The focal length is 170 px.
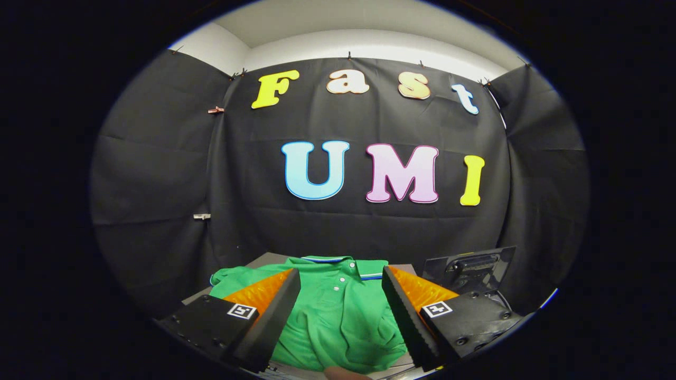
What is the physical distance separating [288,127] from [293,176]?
1.165 feet

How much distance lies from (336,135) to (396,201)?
1.741ft

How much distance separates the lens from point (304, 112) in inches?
36.32

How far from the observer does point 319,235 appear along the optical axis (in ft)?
3.12

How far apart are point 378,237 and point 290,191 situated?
57.7 cm

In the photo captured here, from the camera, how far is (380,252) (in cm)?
92.2

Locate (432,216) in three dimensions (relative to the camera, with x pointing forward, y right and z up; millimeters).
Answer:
(877, 501, -122)

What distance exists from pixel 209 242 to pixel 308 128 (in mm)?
1214

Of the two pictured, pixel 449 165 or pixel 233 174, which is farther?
pixel 233 174

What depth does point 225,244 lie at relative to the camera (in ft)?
3.47

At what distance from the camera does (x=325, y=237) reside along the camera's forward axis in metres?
0.95

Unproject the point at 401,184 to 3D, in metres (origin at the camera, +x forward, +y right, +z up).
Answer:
(0.881, 0.308, 0.078)

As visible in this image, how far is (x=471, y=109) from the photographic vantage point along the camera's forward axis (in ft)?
2.55

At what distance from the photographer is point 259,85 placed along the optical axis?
93.4cm

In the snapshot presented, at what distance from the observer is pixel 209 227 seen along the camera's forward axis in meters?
1.03

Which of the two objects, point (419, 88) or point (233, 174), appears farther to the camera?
point (233, 174)

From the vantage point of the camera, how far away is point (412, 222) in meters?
0.89

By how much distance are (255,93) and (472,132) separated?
1541mm

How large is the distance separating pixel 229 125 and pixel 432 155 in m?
1.39

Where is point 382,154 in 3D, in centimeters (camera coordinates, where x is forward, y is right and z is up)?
(88.3, 21.2, 25.9)
